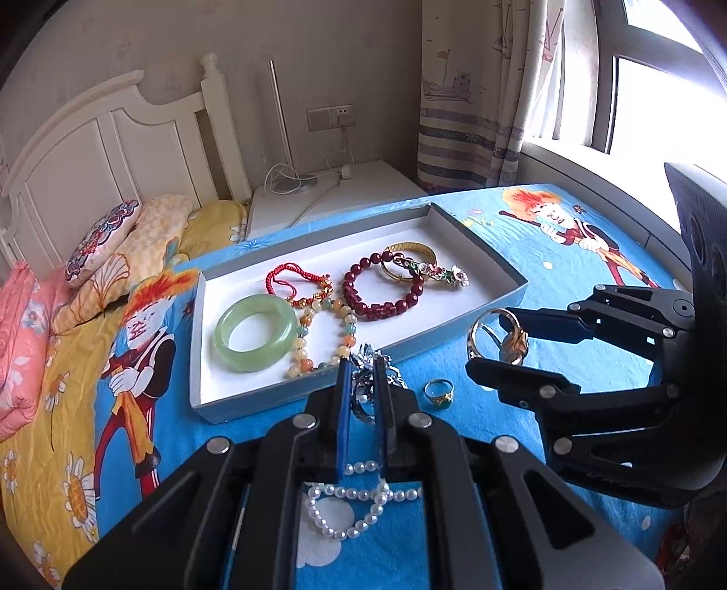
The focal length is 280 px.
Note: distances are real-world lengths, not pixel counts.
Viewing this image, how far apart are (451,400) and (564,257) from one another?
254mm

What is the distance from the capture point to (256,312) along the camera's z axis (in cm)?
25.5

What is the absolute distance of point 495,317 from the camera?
229mm

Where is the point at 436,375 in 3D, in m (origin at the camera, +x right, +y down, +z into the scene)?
(0.056, 0.058, 0.201)

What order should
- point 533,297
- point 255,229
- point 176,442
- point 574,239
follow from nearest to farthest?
1. point 176,442
2. point 533,297
3. point 574,239
4. point 255,229

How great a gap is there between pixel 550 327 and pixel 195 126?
105.5cm

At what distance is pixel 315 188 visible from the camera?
0.834m

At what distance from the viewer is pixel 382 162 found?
3.206ft

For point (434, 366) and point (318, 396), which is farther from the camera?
point (434, 366)

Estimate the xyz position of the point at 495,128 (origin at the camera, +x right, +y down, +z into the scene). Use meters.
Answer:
(0.363, -0.466, 0.598)

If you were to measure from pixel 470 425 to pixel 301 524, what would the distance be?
0.131 meters

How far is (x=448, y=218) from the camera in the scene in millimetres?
307

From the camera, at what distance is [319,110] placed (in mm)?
824

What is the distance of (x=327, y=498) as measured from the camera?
0.143 metres

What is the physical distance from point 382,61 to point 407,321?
101.0 cm

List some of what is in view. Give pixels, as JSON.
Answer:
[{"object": "window", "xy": [654, 77]}]

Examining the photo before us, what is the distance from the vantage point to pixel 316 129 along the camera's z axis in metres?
0.870

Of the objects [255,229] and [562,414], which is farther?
[255,229]
